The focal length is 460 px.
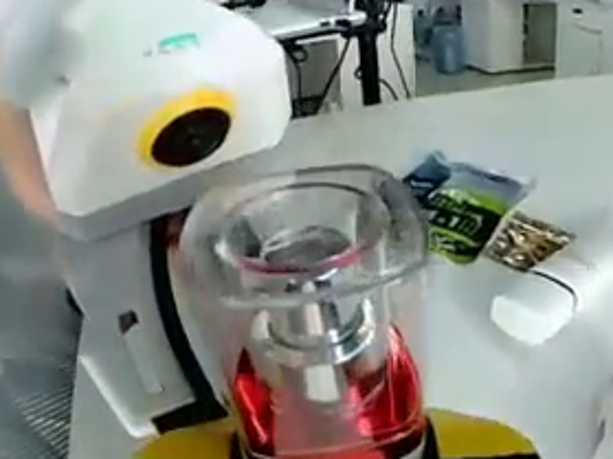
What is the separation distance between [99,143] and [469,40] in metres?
3.92

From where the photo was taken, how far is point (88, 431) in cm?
22.4

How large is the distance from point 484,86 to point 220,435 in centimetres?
343.8

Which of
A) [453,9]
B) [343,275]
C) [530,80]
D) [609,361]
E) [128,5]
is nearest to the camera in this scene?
[343,275]

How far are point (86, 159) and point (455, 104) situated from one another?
2.014 ft

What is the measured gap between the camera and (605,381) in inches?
8.16

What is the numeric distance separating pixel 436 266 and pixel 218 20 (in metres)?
0.25

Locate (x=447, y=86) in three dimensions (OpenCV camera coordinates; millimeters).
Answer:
(1022, -1046, 3162)

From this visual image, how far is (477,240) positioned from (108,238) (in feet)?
0.91

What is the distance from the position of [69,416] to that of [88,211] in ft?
0.62

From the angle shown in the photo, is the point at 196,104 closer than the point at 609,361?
Yes

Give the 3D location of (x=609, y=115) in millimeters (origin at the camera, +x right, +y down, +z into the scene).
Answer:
(436, -163, 550)

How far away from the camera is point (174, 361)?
143 millimetres

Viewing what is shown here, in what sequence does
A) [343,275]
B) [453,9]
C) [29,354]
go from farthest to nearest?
[453,9], [29,354], [343,275]

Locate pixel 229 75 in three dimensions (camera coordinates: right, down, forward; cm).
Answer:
(-1.9, -3.6, 10.4)

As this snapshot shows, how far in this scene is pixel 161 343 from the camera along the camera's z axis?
0.468ft

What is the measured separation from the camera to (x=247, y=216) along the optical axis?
0.09m

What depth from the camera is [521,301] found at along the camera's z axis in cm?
23.9

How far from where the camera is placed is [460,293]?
11.45 inches

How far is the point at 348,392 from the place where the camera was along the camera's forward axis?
0.09 metres

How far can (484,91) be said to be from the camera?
0.68m

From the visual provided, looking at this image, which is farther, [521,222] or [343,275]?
[521,222]

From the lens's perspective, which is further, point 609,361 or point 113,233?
point 609,361
